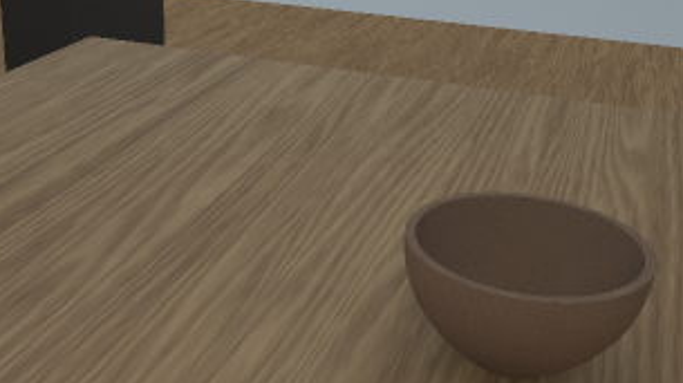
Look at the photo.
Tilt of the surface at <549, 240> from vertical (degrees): 17 deg
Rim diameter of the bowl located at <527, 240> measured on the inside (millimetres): 106 mm
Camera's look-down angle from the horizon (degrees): 24 deg
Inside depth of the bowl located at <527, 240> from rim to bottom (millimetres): 60 mm
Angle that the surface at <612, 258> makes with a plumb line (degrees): 12 deg
